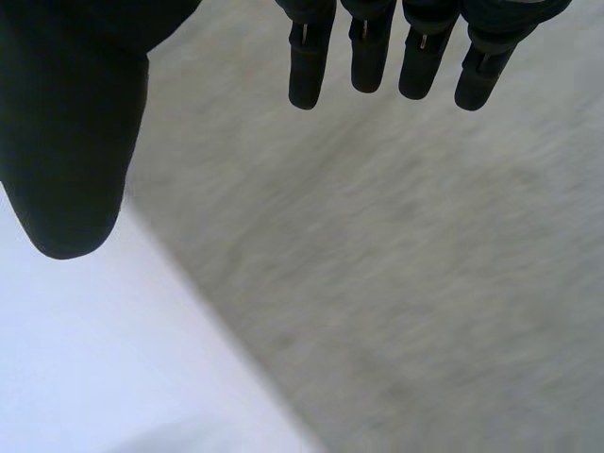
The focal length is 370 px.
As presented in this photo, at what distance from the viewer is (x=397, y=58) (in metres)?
0.719

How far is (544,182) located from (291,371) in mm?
525

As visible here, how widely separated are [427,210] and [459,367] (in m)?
0.256

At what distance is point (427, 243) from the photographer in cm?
62.9

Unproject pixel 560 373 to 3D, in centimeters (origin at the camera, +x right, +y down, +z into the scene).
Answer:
(38.1, 21.9, 53.7)

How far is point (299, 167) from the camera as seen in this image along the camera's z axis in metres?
0.724

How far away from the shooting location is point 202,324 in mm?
632

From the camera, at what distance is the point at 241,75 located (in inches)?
31.88

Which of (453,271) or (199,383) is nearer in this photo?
(199,383)

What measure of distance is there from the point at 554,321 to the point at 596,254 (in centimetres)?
12.1

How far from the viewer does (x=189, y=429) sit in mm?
394

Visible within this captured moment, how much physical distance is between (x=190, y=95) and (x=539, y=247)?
2.459ft

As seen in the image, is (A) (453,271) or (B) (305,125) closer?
(A) (453,271)

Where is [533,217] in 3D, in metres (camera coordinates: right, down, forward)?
(0.377, -0.010, 0.592)

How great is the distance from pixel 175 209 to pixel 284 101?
321mm

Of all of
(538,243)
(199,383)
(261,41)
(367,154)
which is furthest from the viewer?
(261,41)

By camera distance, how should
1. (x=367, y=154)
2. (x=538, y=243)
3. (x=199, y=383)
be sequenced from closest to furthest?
1. (x=199, y=383)
2. (x=538, y=243)
3. (x=367, y=154)

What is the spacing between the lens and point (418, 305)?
0.610 m

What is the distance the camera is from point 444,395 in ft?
1.872

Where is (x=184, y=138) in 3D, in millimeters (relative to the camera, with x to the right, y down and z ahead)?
(-250, -187, 814)

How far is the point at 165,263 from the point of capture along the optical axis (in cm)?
71.5

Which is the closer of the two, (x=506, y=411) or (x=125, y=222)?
(x=506, y=411)

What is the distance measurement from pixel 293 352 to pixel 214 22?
2.473 ft
